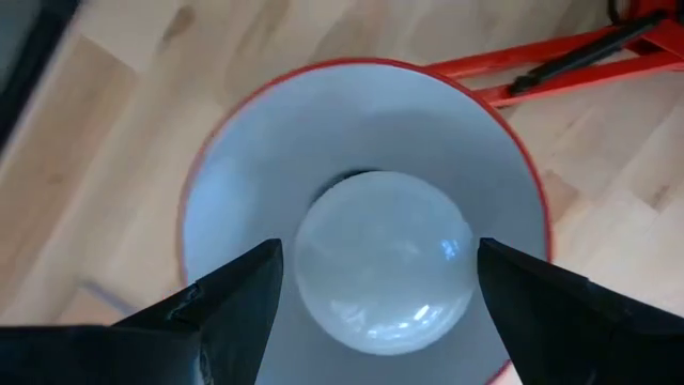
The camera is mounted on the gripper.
How far does the spot at <72, 73> lie from the point of view of this shot? (in centimetres) -> About 22.8 centimeters
Could you estimate how far the spot at <568, 232> is from the camera? (in centimetres) -> About 24.9 centimeters
What's the camera's distance to the spot at <112, 208>? (in centimetres) -> About 24.4 centimeters
